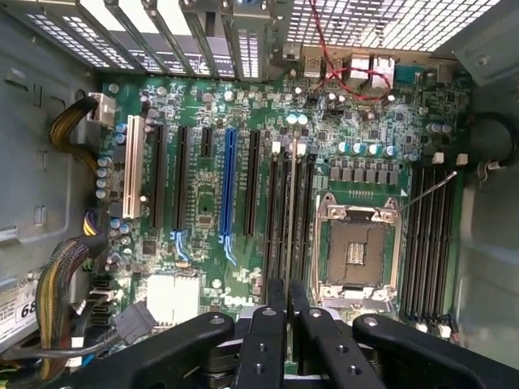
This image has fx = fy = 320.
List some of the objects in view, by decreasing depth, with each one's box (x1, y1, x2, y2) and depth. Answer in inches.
green motherboard: [88, 66, 471, 330]; 11.0 in
red wire: [308, 0, 391, 101]; 9.2 in
black cable connector: [113, 301, 157, 345]; 8.7 in
braided cable bundle: [36, 238, 89, 380]; 7.8 in

